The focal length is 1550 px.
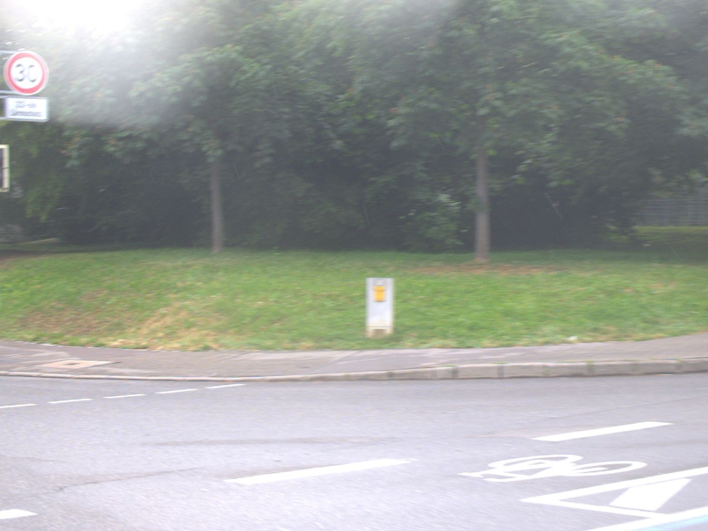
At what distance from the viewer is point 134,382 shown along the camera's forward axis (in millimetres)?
18948

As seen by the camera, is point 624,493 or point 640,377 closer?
point 624,493

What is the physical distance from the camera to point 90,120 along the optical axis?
1163 inches

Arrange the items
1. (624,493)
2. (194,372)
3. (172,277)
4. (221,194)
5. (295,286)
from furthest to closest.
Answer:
(221,194), (172,277), (295,286), (194,372), (624,493)

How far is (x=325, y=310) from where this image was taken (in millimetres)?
23251

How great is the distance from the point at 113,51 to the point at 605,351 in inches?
504

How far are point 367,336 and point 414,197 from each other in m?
11.1

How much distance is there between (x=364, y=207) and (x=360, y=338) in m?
12.2

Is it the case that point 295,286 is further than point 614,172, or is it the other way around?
point 614,172

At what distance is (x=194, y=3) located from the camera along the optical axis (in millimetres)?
29955

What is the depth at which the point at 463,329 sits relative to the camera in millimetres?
21842

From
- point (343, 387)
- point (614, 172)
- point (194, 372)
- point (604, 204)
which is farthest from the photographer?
point (604, 204)

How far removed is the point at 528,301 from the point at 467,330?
165cm

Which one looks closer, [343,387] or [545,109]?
[343,387]

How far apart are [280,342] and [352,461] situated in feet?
35.4

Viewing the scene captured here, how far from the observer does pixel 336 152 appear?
33533 mm

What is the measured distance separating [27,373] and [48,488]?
32.2 ft

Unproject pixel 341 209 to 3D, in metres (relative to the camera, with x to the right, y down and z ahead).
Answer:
(-0.27, -1.19, 33.18)

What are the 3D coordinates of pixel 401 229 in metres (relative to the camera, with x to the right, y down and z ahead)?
(1.02, -0.78, 33.61)

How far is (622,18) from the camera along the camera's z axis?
2808 cm

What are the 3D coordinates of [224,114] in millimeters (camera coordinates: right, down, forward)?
(-2489, -2884, 29852)

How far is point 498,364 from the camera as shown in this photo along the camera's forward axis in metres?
18.6

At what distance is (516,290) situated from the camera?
2370 centimetres
